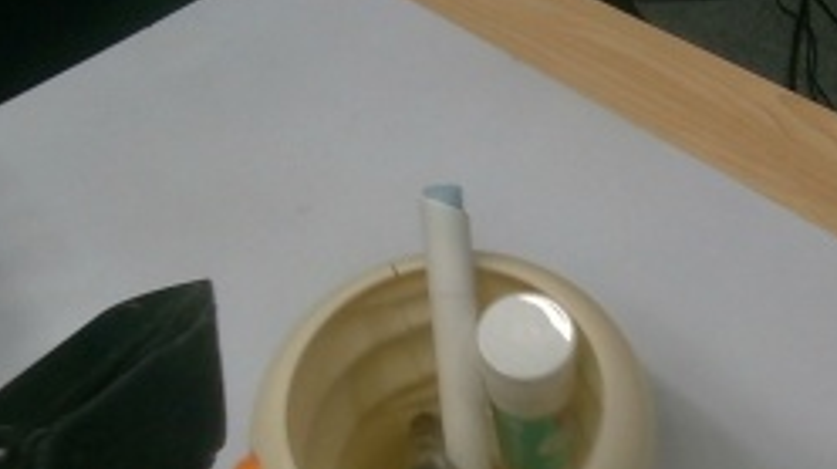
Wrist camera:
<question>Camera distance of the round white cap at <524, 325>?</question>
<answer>approx. 7.4 inches</answer>
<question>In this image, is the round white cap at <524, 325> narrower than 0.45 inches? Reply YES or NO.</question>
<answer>NO</answer>
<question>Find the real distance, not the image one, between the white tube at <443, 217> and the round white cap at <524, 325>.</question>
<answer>approx. 1.4 inches</answer>
